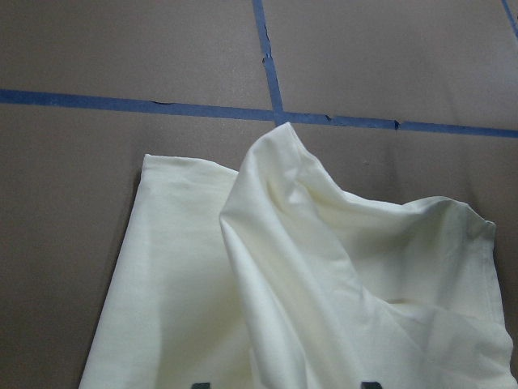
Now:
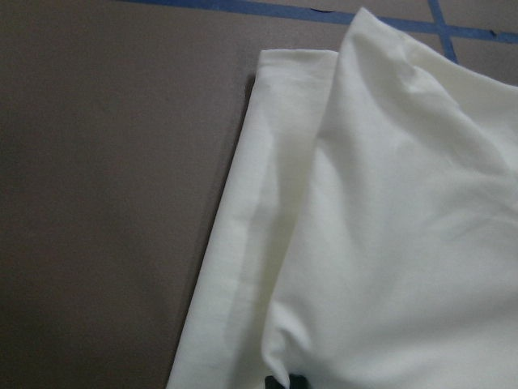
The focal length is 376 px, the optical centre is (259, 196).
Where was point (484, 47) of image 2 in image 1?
[318, 131]
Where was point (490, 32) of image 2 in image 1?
[326, 116]
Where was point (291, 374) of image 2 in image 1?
out of view
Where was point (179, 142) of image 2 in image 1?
out of view
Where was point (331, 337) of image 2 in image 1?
out of view
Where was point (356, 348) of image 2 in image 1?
out of view
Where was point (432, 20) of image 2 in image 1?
[271, 108]
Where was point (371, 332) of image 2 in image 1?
out of view
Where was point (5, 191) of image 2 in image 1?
out of view
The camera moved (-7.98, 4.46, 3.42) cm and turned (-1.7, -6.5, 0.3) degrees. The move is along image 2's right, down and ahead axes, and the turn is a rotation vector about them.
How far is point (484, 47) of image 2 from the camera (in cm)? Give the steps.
Same point in image 1: (318, 131)
Lens distortion: small
Corrected for the turn = (318, 131) rotated by (1.7, 6.5, -0.3) degrees = (363, 117)
Shift in x = 363 - 484 = -121 px
Pixels from centre = 363 - 259 = 104 px
Depth = (focal length · move right - pixels from centre · move ahead) / shift = (376 · (-7.98) - 104 · 3.42) / (-121) = (-3000.48 - 355.68) / (-121) = -3356.16 / (-121) = 27.7 cm
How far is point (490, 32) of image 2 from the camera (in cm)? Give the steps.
Same point in image 1: (326, 116)
Lens distortion: small
Corrected for the turn = (326, 116) rotated by (1.7, 6.5, -0.3) degrees = (371, 101)
Shift in x = 371 - 490 = -119 px
Pixels from centre = 371 - 259 = 112 px
Depth = (focal length · move right - pixels from centre · move ahead) / shift = (376 · (-7.98) - 112 · 3.42) / (-119) = (-3000.48 - 383.04) / (-119) = -3383.52 / (-119) = 28.4 cm
